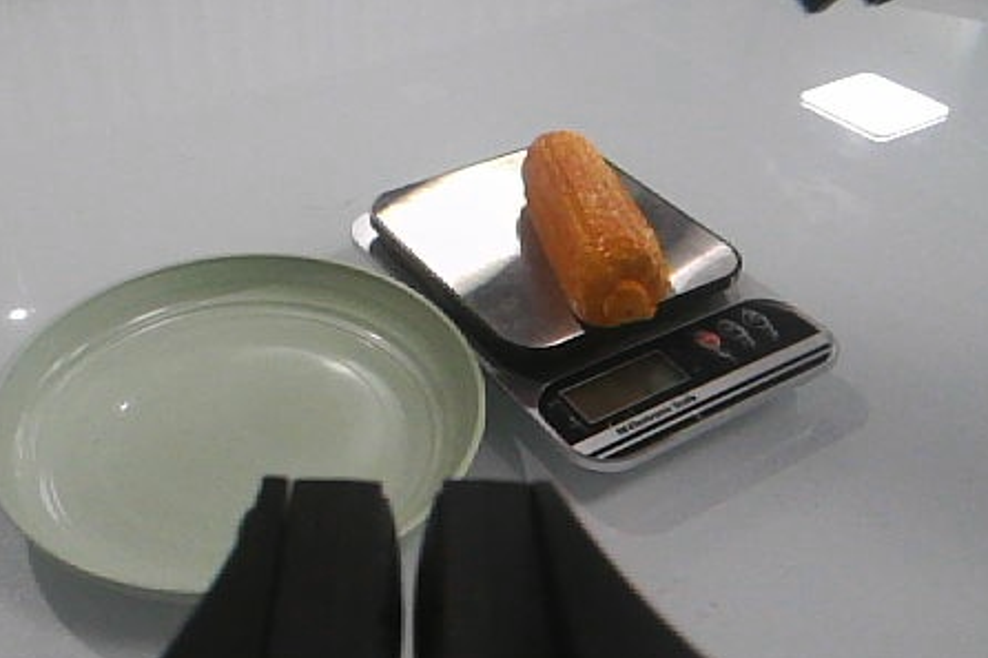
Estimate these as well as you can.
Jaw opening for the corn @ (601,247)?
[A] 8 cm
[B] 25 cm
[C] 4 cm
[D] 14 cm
[C] 4 cm
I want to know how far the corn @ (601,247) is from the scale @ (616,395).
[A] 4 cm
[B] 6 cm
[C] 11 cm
[B] 6 cm
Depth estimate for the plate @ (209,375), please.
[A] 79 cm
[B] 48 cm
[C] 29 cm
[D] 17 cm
[B] 48 cm
